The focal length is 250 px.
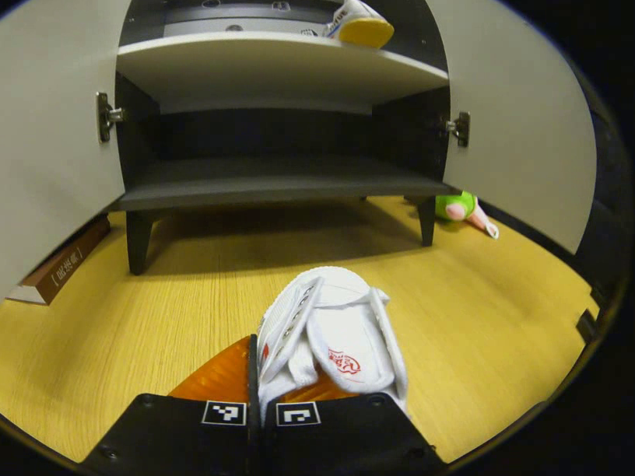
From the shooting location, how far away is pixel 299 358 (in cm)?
10.7

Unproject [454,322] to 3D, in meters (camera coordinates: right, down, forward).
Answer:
(0.149, 0.099, 0.221)

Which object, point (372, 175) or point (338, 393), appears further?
point (372, 175)

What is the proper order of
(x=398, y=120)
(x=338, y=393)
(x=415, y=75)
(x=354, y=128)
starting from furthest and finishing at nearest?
1. (x=354, y=128)
2. (x=398, y=120)
3. (x=415, y=75)
4. (x=338, y=393)

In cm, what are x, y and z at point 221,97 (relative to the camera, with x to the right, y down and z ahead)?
(-14.7, -26.5, 32.6)

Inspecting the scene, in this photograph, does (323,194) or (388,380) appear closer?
(388,380)

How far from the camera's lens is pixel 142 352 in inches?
6.10

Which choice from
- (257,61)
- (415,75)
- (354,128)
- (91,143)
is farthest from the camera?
(354,128)

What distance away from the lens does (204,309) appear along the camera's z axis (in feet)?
0.721

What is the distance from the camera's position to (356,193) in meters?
0.261

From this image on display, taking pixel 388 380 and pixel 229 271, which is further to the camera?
pixel 229 271

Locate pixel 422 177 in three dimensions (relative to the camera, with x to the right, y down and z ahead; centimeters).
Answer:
(15.7, -9.6, 33.2)

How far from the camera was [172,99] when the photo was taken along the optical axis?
0.291m

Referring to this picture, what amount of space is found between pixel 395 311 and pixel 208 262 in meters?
0.231

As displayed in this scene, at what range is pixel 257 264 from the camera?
0.297 m

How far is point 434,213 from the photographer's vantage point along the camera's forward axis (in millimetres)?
336

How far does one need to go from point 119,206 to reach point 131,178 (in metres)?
0.060

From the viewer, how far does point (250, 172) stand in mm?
282

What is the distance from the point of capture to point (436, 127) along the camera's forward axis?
305 millimetres

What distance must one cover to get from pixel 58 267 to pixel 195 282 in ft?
0.650

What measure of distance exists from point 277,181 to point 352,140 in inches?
11.28

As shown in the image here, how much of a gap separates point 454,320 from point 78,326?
0.394m

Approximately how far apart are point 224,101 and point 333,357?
1.416 feet
